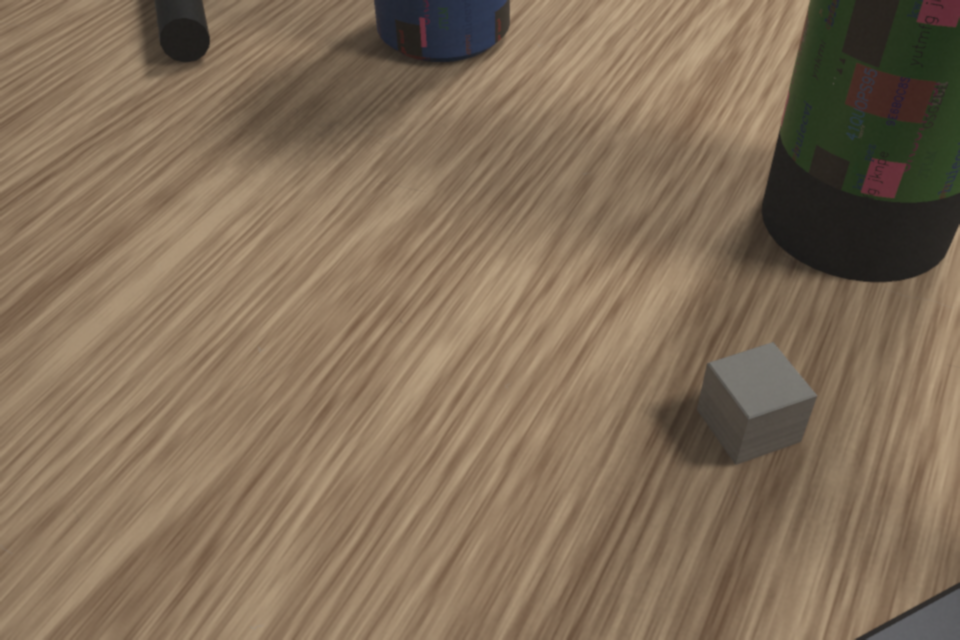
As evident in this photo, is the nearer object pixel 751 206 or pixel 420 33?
pixel 751 206

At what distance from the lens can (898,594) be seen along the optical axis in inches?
11.28

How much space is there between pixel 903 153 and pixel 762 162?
0.331ft

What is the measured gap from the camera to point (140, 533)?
0.307 meters

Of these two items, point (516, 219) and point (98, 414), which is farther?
point (516, 219)

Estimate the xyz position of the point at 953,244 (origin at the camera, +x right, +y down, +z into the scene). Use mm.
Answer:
(192, -31, 392)

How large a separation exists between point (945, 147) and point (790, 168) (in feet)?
0.186

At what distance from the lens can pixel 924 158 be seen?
1.101ft

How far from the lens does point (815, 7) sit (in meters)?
0.335

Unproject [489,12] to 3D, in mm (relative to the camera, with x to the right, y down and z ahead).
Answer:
(5, -153, 483)

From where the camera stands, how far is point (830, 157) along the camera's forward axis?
35.1 centimetres

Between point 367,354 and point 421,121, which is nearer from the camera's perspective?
point 367,354

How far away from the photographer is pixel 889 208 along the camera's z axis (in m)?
0.352

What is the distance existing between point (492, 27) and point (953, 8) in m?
0.244

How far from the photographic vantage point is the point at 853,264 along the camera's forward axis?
374 mm

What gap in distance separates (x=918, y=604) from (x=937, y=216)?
0.152m

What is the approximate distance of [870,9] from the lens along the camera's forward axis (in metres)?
0.310
